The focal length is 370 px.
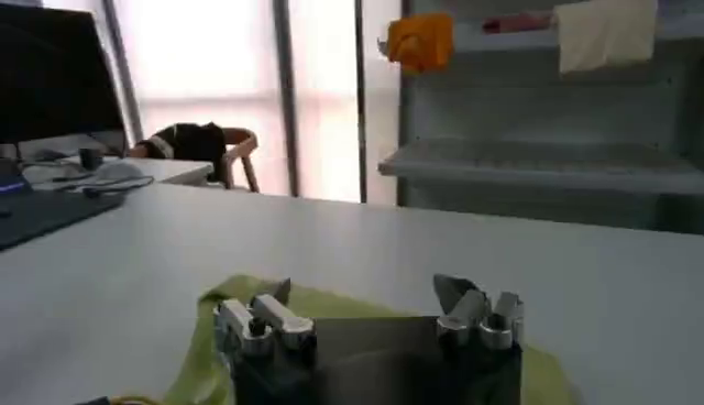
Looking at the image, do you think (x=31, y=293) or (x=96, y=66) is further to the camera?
(x=96, y=66)

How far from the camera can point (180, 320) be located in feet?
1.137

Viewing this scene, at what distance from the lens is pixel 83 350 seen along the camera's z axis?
312 mm

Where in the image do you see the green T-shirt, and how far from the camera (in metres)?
(200, 356), 0.291 metres

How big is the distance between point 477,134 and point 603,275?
108.9cm

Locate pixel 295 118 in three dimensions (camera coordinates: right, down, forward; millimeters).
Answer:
(-326, -487, 1949)

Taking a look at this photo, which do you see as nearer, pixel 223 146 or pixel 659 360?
pixel 659 360

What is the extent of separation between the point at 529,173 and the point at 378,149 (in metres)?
0.868

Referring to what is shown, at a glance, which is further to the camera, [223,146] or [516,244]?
[223,146]

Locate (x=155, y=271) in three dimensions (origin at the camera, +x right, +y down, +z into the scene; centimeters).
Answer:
(-24.5, 7.5, 44.2)

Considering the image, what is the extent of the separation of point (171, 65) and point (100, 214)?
1.857 metres

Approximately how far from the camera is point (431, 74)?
138.2cm

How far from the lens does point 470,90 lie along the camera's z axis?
4.432 feet

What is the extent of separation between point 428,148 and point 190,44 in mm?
1575

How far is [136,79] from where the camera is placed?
229.7 cm

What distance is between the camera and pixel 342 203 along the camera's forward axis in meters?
0.651

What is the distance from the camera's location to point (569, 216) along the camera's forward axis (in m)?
1.346

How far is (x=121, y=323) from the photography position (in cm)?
34.6
